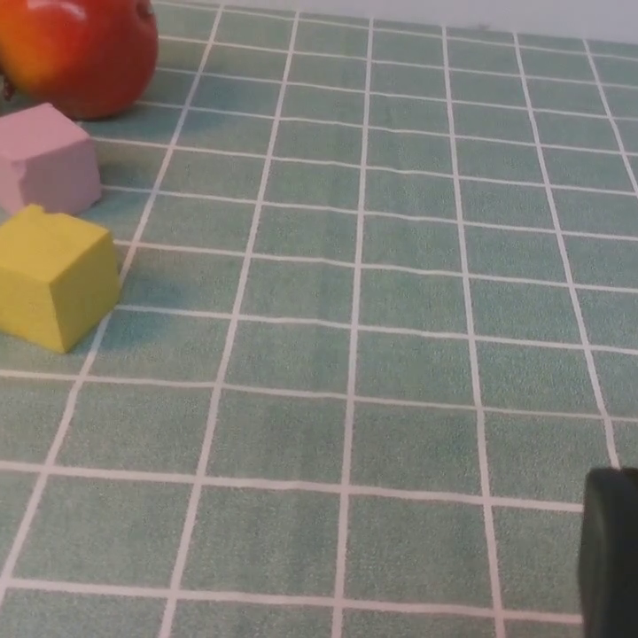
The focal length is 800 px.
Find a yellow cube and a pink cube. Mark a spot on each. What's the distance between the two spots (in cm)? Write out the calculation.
Yellow cube: pixel (43, 262), depth ≈ 28.0 cm
Pink cube: pixel (35, 149), depth ≈ 33.0 cm
Offset in the image plane ≈ 5.6 cm
Depth offset = 33.0 - 28.0 = 5.0 cm
Total distance = sqrt(offset in the image plane^2 + depth offset^2) = sqrt(5.6^2 + 5.0^2) = 7.5 cm
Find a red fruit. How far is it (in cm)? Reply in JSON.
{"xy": [74, 47], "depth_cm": 36.8}
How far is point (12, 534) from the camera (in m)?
0.24
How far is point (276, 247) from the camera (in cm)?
35.6
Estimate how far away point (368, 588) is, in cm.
24.2
